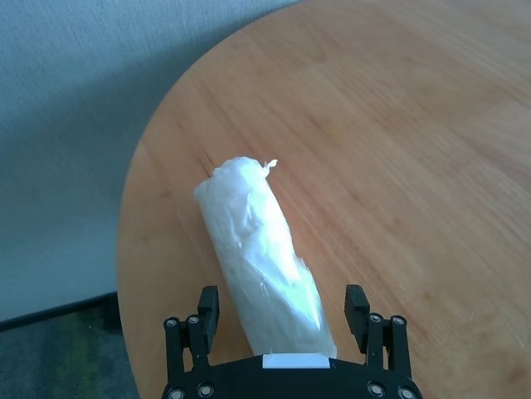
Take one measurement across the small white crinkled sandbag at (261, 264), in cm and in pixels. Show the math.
Actual size ~ 3.9 cm
Endpoints: (225, 277), (295, 254)
Apparent size = sqrt((295 - 225)**2 + (277 - 254)**2) = 74 px
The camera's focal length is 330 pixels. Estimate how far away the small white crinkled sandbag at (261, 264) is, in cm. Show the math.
Distance = focal length * actual size / apparent size = 330 * 3.9 / 74 = 17.4 cm
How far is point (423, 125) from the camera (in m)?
0.274
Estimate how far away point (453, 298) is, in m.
0.195
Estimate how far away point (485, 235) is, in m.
0.216
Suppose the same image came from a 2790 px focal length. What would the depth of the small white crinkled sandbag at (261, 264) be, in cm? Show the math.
Distance = focal length * actual size / apparent size = 2790 * 3.9 / 74 = 147.0 cm
